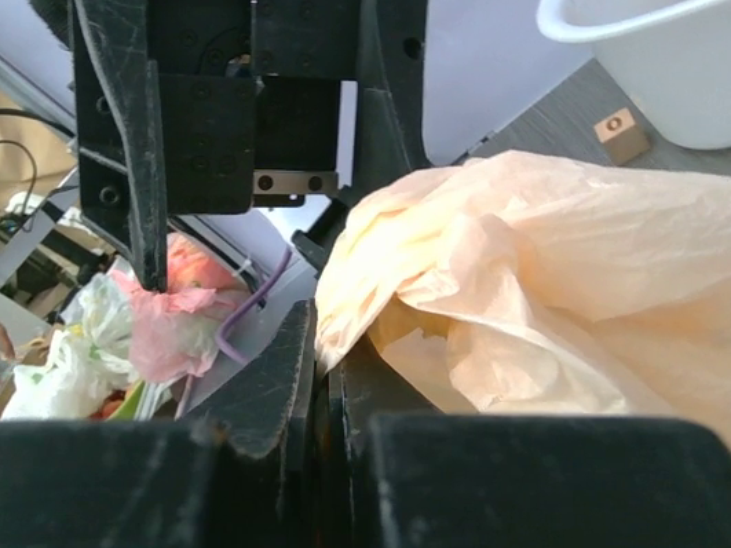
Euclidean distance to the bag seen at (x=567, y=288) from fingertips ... 0.058 m
